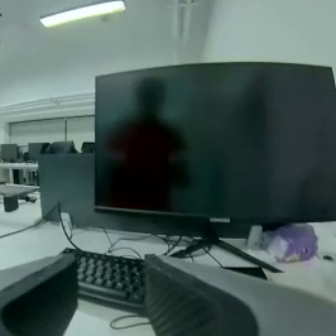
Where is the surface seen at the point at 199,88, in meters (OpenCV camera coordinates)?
(0.079, -0.179, 0.431)

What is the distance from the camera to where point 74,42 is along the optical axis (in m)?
2.99

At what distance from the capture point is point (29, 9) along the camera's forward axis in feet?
6.28

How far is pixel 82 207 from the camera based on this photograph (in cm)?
56.1

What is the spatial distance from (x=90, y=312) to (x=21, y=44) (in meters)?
4.58

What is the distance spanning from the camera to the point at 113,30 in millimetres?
2876

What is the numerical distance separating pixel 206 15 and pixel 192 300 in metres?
3.11

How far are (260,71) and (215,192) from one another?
0.978ft

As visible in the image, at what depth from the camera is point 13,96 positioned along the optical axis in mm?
3157

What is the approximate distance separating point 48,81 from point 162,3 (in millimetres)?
2597

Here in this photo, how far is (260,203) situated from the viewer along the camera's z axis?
0.44 meters

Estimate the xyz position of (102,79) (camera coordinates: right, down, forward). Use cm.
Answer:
(-15.8, -23.3, 44.2)

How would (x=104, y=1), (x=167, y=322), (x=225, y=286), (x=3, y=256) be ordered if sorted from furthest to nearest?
(x=104, y=1) → (x=3, y=256) → (x=167, y=322) → (x=225, y=286)

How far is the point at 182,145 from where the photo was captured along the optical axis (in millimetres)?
441

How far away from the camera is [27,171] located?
3440mm

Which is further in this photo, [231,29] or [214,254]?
[231,29]

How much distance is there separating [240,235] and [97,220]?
0.44 metres

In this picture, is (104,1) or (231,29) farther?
(104,1)

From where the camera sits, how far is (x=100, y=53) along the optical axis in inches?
119.46

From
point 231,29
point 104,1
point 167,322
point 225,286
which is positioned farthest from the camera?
point 104,1

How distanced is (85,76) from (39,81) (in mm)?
1093

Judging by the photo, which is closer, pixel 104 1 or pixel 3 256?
pixel 3 256

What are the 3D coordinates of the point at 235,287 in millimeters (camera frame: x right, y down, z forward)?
(31, 49, 75)
